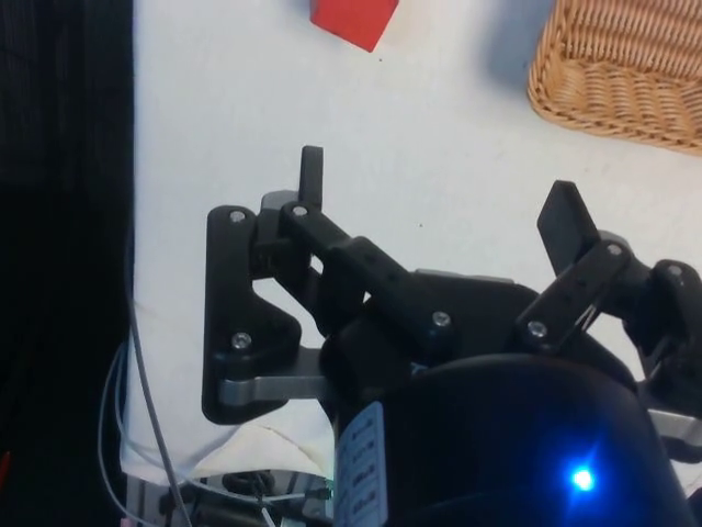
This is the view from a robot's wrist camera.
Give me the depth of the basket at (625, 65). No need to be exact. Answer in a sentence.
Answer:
The z-distance from the camera to the basket at (625, 65) is 523 mm.
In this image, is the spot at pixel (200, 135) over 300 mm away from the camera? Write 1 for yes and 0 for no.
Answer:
1
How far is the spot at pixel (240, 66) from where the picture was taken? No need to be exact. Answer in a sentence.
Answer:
Seen from the camera, the spot at pixel (240, 66) lies at a depth of 522 mm.
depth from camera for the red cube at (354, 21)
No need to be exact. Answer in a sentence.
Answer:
Along the camera's viewing axis, the red cube at (354, 21) is 449 mm out.
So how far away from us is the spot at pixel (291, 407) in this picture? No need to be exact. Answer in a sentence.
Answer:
From the lens, the spot at pixel (291, 407) is about 811 mm away.
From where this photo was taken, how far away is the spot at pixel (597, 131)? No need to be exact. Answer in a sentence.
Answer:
The spot at pixel (597, 131) has a depth from the camera of 498 mm.
